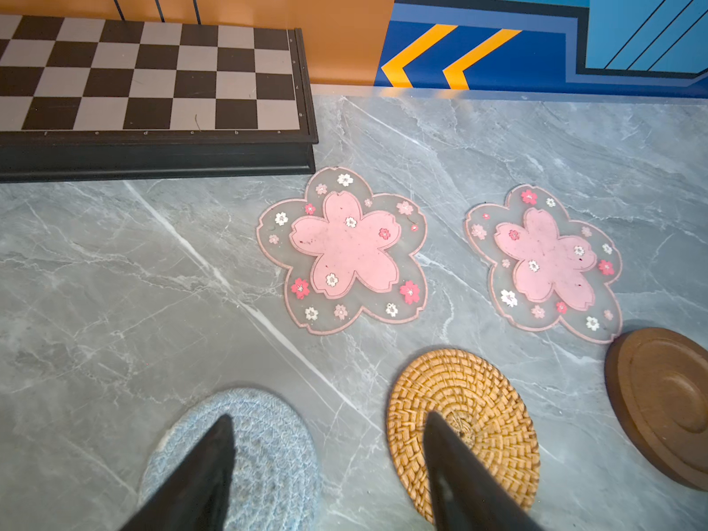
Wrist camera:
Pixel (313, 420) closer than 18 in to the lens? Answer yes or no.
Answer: yes
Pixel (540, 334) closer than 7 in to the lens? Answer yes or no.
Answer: no
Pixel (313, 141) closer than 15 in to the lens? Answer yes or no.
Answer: yes
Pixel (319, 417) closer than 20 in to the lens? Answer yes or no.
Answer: yes
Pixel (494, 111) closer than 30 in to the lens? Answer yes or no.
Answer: yes
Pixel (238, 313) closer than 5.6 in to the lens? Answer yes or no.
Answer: no
